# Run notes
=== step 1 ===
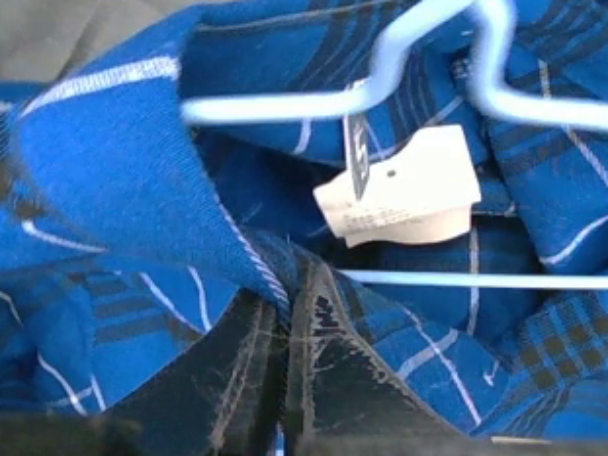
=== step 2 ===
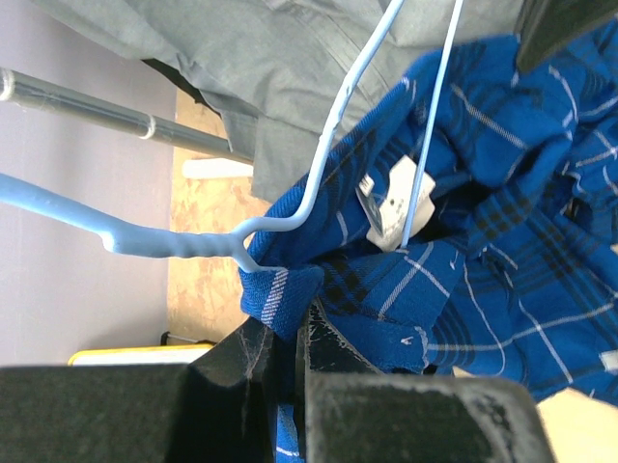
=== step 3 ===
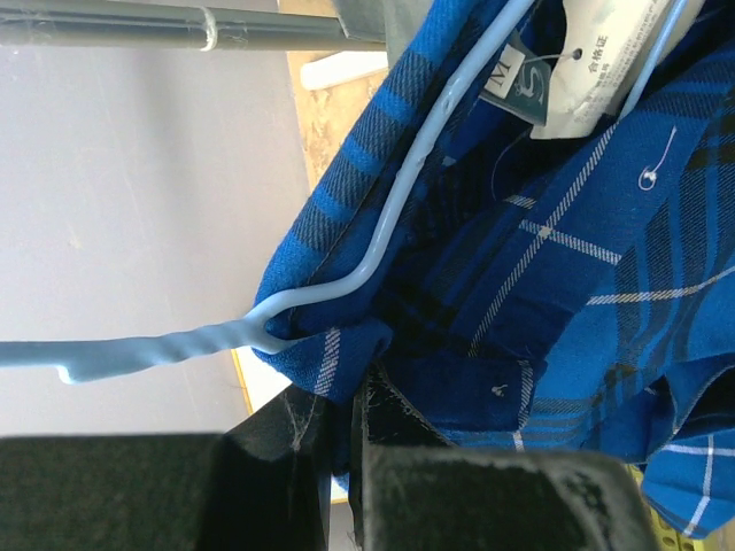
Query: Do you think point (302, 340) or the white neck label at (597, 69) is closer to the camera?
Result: point (302, 340)
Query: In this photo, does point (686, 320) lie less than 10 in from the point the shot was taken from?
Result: yes
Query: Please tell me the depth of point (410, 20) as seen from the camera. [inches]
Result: approximately 14.1 in
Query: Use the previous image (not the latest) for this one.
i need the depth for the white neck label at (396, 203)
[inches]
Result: approximately 7.8 in
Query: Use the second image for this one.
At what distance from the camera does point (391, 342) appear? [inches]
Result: approximately 5.8 in
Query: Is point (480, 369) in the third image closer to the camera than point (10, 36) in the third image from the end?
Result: yes
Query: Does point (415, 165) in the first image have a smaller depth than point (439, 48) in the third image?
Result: no
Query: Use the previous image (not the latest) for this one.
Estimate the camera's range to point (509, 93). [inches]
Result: approximately 9.7 in
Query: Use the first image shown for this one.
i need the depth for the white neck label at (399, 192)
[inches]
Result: approximately 9.2 in
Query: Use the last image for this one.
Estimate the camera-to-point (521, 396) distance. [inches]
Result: approximately 5.3 in
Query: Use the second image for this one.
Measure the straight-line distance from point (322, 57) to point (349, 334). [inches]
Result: approximately 16.0 in
